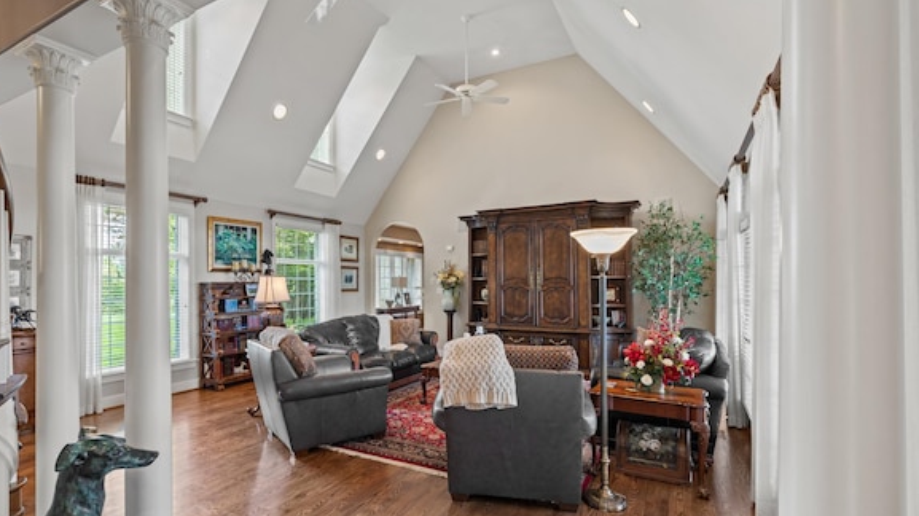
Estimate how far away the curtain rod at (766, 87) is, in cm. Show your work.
Edge pixels: (781, 55), (753, 114)
True span ~ 35.9 cm
Span in the image = sqrt((781 - 753)**2 + (114 - 55)**2) = 65 px
Focal length ~ 470 px
Depth = focal length * true span / span in the image = 470 * 35.9 / 65 = 259.6 cm
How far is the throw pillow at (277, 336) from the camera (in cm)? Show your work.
Edge pixels: (258, 335), (296, 335)
True span ~ 35.6 cm
Span in the image = 296 - 258 = 38 px
Depth = focal length * true span / span in the image = 470 * 35.6 / 38 = 440.3 cm
